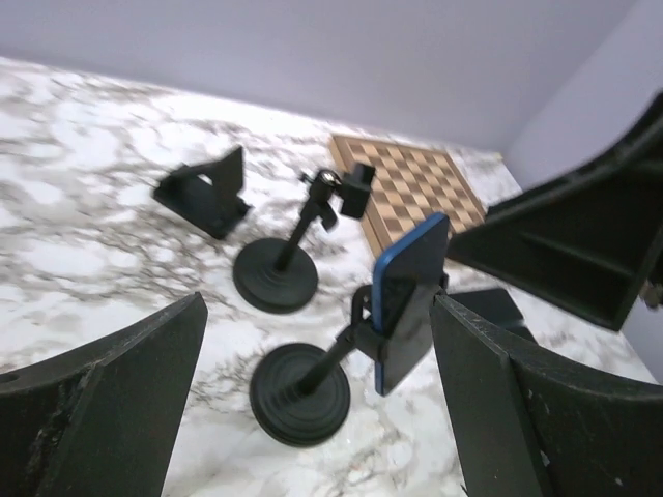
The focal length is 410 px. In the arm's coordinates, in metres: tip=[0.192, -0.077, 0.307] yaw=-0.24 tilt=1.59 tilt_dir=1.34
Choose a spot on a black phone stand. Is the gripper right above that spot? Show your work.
Black phone stand: pixel (300, 393)
Where the gripper would land: (195, 479)
Offset right in the picture ≈ 0.090 m
Offset up in the picture ≈ 0.088 m
Picture right, in the arm's axes = (cos(yaw), sin(yaw)) = (cos(-0.24), sin(-0.24)) = (0.971, -0.238)
Picture up, in the arm's axes = (-sin(yaw), cos(yaw)) = (0.238, 0.971)
Move = offset right · picture right + offset up · picture up = 0.090 · (0.971, -0.238) + 0.088 · (0.238, 0.971) = (0.108, 0.064) m
Target = tip + move = (0.192, -0.077) + (0.108, 0.064) = (0.300, -0.013) m
Length of the move = √(0.108² + 0.064²) = 0.126 m
Lined up (within 0.02 m)? 0.126 ≥ 0.02, so no
